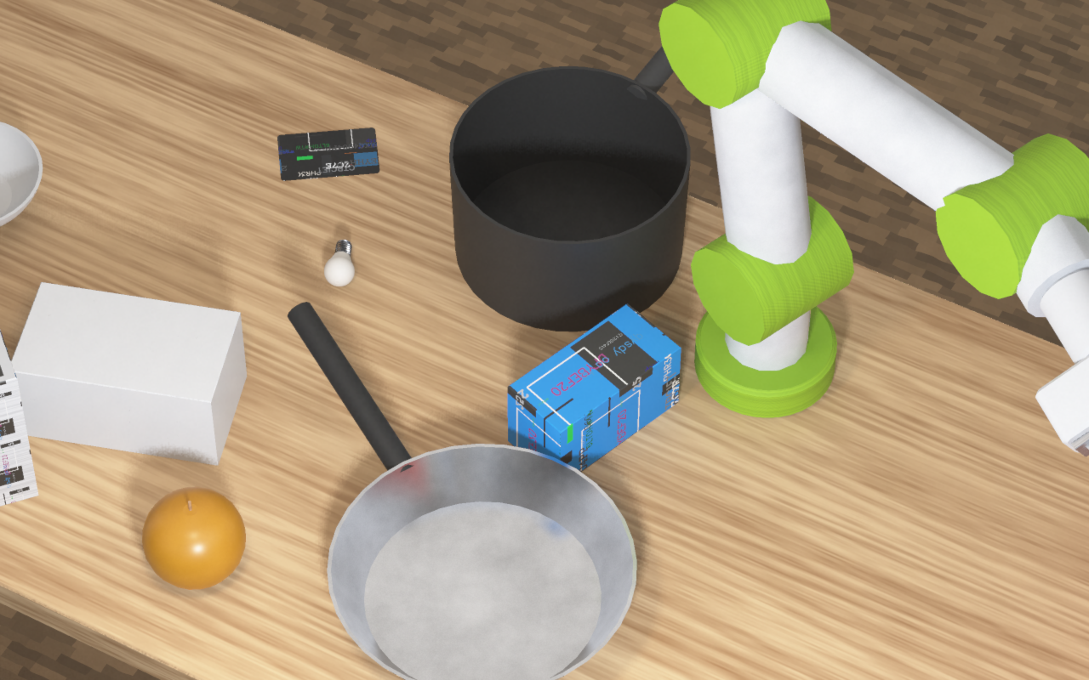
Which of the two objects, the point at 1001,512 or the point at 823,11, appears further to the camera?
the point at 1001,512

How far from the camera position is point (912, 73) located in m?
4.19

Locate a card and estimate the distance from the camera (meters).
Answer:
(327,154), 3.005 meters

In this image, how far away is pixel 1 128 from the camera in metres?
2.98

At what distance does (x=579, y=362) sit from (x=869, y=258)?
1.29 m

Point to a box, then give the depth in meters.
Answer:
(595, 390), 2.746 meters

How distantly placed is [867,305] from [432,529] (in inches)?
16.98

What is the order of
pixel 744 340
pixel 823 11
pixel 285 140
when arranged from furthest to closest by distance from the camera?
pixel 285 140, pixel 744 340, pixel 823 11

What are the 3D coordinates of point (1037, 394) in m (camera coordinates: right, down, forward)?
(0.358, 0.040, 2.504)

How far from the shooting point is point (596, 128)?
296.3 cm

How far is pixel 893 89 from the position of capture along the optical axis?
100.88 inches

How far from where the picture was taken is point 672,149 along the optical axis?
2.91 meters

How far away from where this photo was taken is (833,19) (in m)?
4.25

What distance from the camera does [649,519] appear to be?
9.037 feet

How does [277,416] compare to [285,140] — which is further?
[285,140]

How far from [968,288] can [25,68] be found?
132.1cm

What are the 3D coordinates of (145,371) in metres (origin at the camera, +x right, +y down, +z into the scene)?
(-0.317, 0.025, 2.743)

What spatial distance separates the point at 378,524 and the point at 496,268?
0.835 feet

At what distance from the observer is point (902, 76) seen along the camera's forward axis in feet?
13.73
